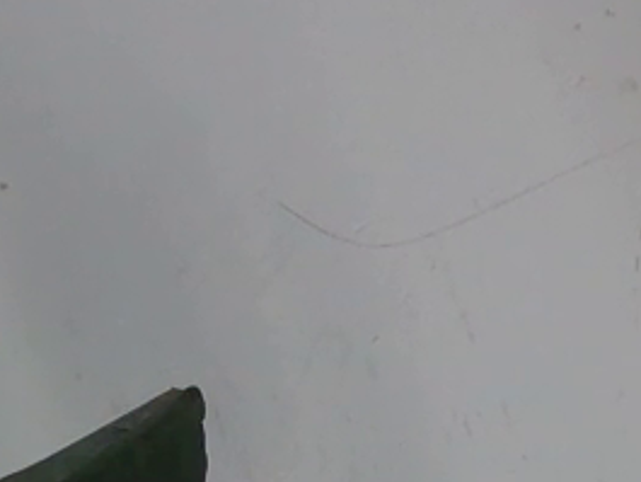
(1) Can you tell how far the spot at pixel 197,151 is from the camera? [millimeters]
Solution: The spot at pixel 197,151 lies at roughly 342 millimeters from the camera.
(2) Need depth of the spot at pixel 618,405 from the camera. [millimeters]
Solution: Measured from the camera, the spot at pixel 618,405 is 324 millimeters away.
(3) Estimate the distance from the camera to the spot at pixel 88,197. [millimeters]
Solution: The distance from the camera to the spot at pixel 88,197 is 343 millimeters.
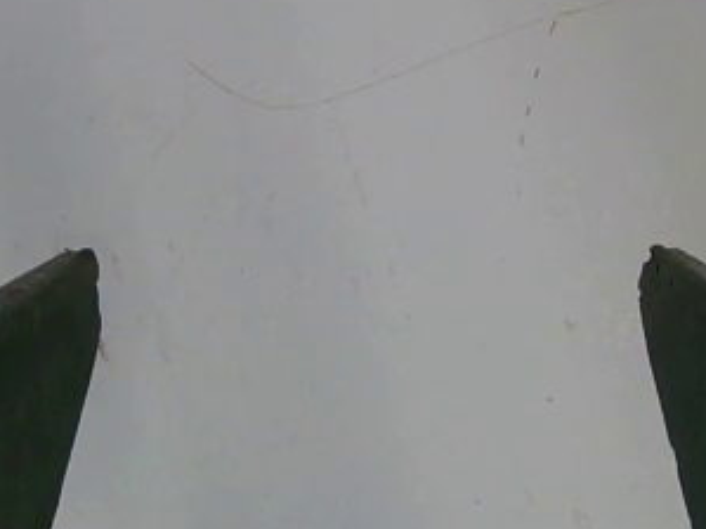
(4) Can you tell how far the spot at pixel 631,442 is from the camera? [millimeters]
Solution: The spot at pixel 631,442 lies at roughly 357 millimeters from the camera.
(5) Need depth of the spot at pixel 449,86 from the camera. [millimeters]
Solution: Measured from the camera, the spot at pixel 449,86 is 346 millimeters away.
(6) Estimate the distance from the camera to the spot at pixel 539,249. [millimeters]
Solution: The distance from the camera to the spot at pixel 539,249 is 351 millimeters.
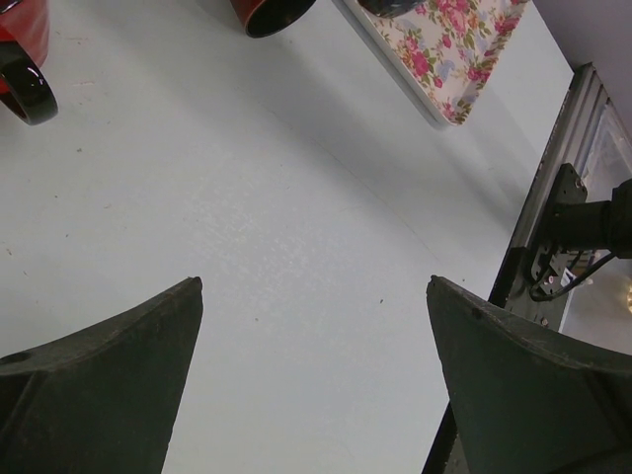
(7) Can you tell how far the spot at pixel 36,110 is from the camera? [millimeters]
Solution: The spot at pixel 36,110 lies at roughly 176 millimeters from the camera.
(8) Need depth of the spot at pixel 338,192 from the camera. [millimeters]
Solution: Measured from the camera, the spot at pixel 338,192 is 345 millimeters away.
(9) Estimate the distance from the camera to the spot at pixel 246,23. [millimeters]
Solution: The distance from the camera to the spot at pixel 246,23 is 296 millimeters.
